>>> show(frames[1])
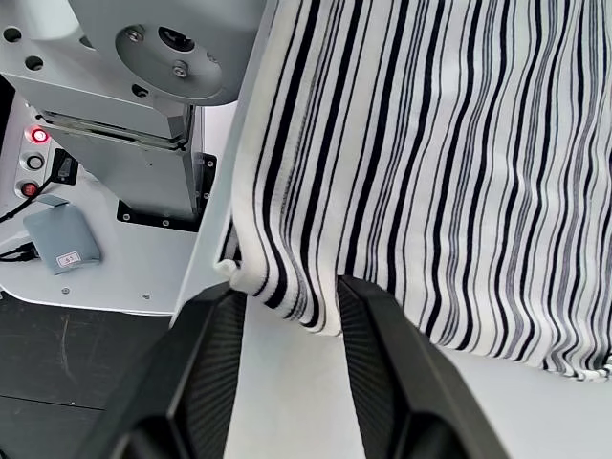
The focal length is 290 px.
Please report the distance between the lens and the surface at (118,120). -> 7.8 inches.
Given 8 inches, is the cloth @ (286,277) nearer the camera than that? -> Yes.
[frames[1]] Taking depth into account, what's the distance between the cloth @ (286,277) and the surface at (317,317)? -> 0.8 inches.
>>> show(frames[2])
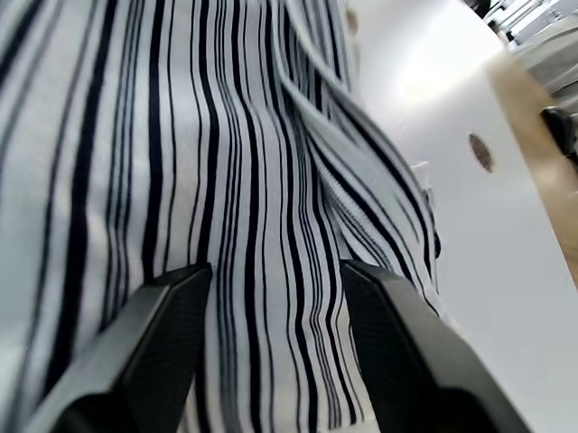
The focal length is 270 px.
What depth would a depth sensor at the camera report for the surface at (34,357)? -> 3.1 inches.
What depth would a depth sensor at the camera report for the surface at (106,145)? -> 4.0 inches.
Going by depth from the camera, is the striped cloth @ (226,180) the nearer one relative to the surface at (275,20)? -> Yes.
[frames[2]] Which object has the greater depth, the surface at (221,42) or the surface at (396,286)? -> The surface at (221,42).
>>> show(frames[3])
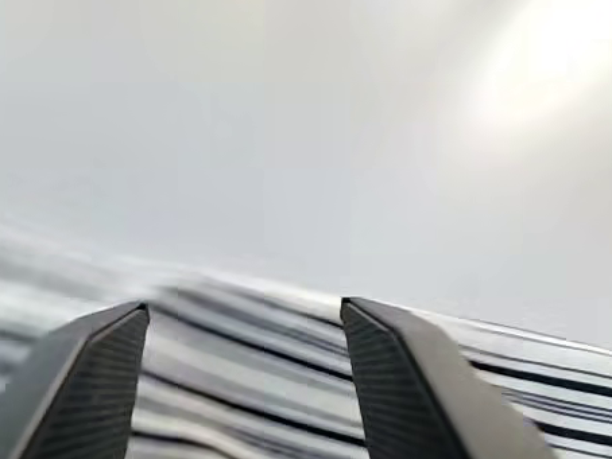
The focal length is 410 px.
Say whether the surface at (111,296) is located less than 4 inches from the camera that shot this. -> No.
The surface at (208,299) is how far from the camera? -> 5.7 inches.
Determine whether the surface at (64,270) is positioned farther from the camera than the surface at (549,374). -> No.
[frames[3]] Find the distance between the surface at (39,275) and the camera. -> 5.1 inches.
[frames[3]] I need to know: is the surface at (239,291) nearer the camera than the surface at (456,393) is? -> No.
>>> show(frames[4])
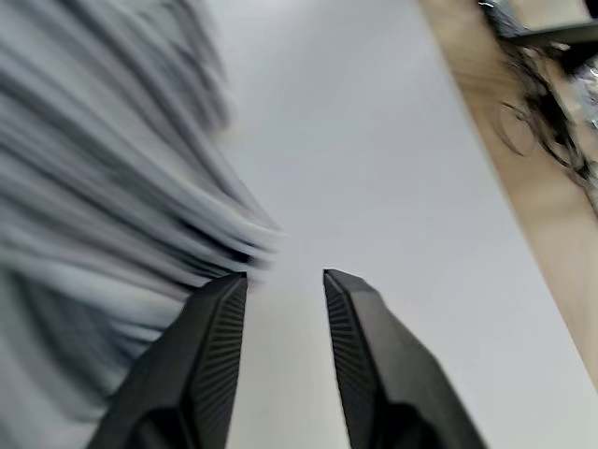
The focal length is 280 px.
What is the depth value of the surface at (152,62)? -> 4.3 inches.
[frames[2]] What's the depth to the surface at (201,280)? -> 3.6 inches.
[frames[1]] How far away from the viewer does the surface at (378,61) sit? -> 4.8 inches.
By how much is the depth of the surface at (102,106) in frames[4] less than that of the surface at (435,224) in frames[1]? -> 1.0 inches.
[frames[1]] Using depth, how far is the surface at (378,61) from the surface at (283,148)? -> 2.3 inches.
